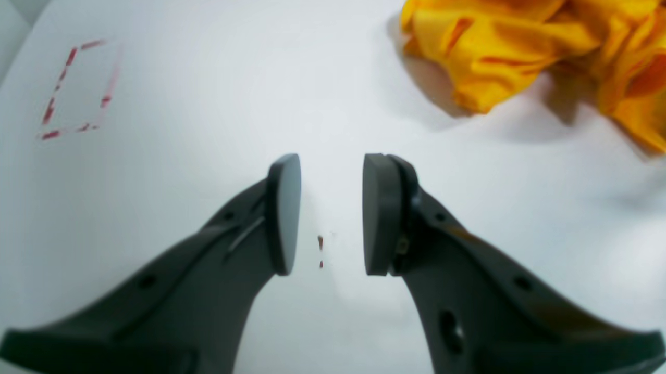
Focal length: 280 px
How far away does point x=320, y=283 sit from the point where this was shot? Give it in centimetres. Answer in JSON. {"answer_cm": 19.3}
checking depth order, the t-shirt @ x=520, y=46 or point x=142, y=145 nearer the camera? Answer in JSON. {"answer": "t-shirt @ x=520, y=46"}
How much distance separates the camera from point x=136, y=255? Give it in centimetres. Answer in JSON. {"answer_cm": 23.0}
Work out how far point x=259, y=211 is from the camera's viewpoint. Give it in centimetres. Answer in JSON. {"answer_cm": 8.8}
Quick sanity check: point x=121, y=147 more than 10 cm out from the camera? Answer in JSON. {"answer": true}
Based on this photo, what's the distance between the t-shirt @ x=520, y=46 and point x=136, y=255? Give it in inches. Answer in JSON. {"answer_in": 13.2}
